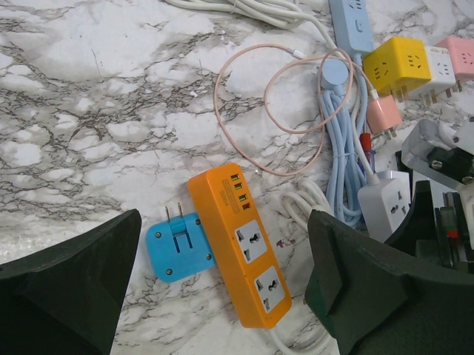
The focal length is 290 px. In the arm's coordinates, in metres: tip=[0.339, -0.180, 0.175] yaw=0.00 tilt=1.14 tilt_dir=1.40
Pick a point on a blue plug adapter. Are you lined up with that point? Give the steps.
Blue plug adapter: at (180, 253)
Where the gripper would land if lowered straight down: (179, 233)
Error right in the image: about 0.002 m
Error up in the image: about -0.019 m
Image right, in the arm's axes = (cos(yaw), sin(yaw)) = (cos(0.00), sin(0.00)) = (1.000, 0.000)
Image up, in the arm's axes = (-sin(yaw), cos(yaw)) = (0.000, 1.000)
Move = error right * image right + error up * image up = 0.002 * (1.000, 0.000) + (-0.019) * (0.000, 1.000) = (0.002, -0.019) m
New position = tip + move = (0.339, -0.180) + (0.002, -0.019) = (0.341, -0.199) m
Distance to move = sqrt(0.002^2 + (-0.019)^2) = 0.019 m
Lined up (within 0.02 m)? 0.019 < 0.02, so yes
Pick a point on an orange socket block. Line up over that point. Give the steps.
Orange socket block: at (224, 203)
Where the gripper would land if lowered straight down: (179, 233)
Error right in the image: about 0.036 m
Error up in the image: about 0.027 m
Image right, in the arm's axes = (cos(yaw), sin(yaw)) = (cos(0.00), sin(0.00)) = (1.000, 0.000)
Image up, in the arm's axes = (-sin(yaw), cos(yaw)) = (0.000, 1.000)
Move = error right * image right + error up * image up = 0.036 * (1.000, 0.000) + 0.027 * (0.000, 1.000) = (0.036, 0.027) m
New position = tip + move = (0.339, -0.180) + (0.036, 0.027) = (0.375, -0.153) m
Distance to move = sqrt(0.036^2 + 0.027^2) = 0.045 m
Lined up to begin with (within 0.02 m)? 0.045 >= 0.02, so no
